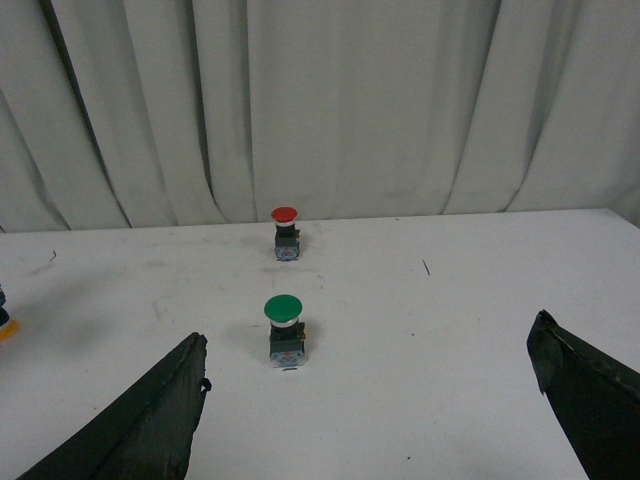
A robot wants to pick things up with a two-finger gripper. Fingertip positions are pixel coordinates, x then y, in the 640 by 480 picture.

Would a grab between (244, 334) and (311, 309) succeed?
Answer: Yes

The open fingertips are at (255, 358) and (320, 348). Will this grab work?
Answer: No

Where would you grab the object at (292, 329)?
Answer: [[257, 330], [312, 327]]

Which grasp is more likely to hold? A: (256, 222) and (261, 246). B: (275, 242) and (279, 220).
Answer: B

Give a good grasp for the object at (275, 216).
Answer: [[266, 232], [305, 229]]

